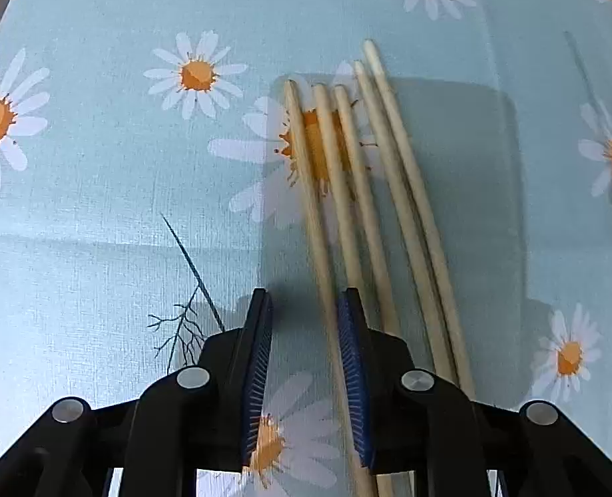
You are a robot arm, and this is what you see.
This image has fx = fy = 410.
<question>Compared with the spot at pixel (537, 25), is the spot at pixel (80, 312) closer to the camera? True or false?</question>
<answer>True.</answer>
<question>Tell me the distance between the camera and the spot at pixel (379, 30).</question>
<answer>0.148 metres.</answer>
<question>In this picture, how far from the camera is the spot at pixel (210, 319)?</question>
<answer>0.130 metres.</answer>
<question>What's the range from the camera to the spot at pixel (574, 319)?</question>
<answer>0.145 metres.</answer>
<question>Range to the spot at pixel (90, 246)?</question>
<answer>0.128 metres.</answer>
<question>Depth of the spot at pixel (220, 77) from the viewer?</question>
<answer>0.138 metres.</answer>
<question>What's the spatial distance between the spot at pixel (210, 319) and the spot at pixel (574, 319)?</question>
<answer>0.144 metres.</answer>
